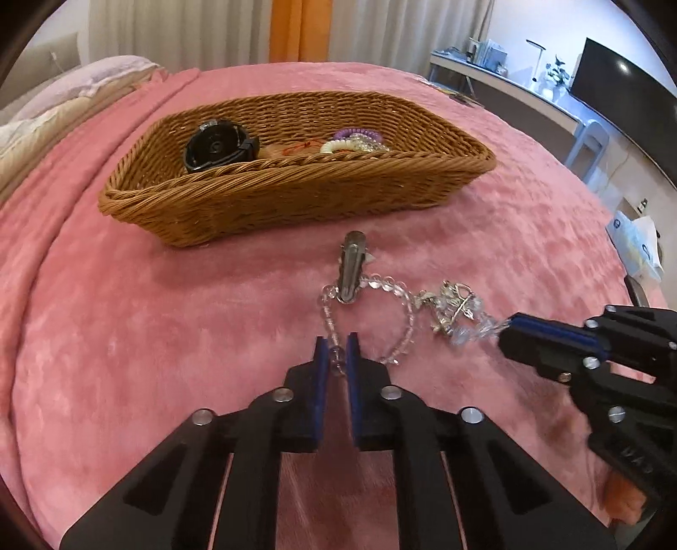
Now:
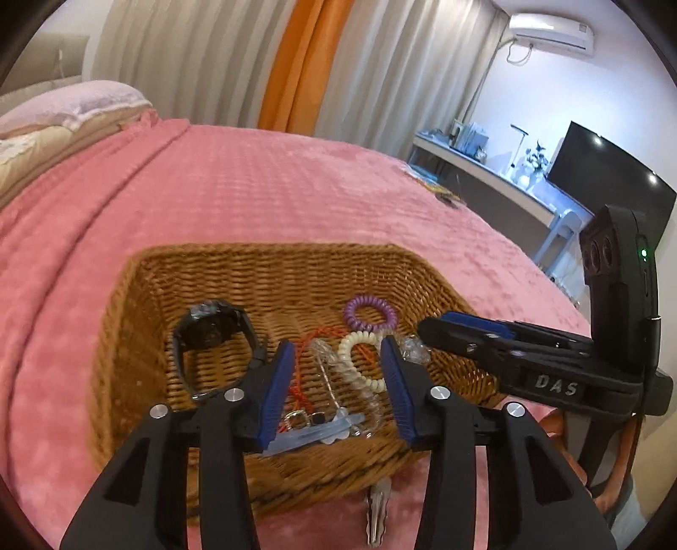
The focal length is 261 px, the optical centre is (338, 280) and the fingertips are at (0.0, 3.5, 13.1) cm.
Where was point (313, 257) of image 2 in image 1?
[302, 99]
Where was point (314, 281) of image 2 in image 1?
[305, 118]
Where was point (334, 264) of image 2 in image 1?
[322, 105]
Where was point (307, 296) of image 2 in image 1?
[300, 129]
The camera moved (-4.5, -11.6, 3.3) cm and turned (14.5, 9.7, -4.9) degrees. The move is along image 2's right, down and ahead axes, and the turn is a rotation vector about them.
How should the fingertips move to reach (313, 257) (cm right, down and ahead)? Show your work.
Match in image 1: (302, 99)
Lens distortion: too large to triangulate
Depth by eye ≈ 23.3 cm
Right of the camera = (x − centre x) × depth / focal length = (313 − 338) × 23.3 / 261 = -2.2 cm
Down from the camera = (y − centre y) × depth / focal length = (257 − 280) × 23.3 / 261 = -2.1 cm
Offset = (right, down, depth) − fingertips = (-2.2, -2.1, 23.3) − (0.0, 3.5, 13.1) = (-2.2, -5.6, 10.2) cm
Between the fingers? no
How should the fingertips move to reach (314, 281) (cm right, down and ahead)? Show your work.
Match in image 1: (305, 118)
Lens distortion: too large to triangulate
Depth by eye ≈ 24.1 cm
Right of the camera = (x − centre x) × depth / focal length = (314 − 338) × 24.1 / 261 = -2.2 cm
Down from the camera = (y − centre y) × depth / focal length = (281 − 280) × 24.1 / 261 = 0.1 cm
Offset = (right, down, depth) − fingertips = (-2.2, 0.1, 24.1) − (0.0, 3.5, 13.1) = (-2.2, -3.4, 11.0) cm
Between the fingers? no
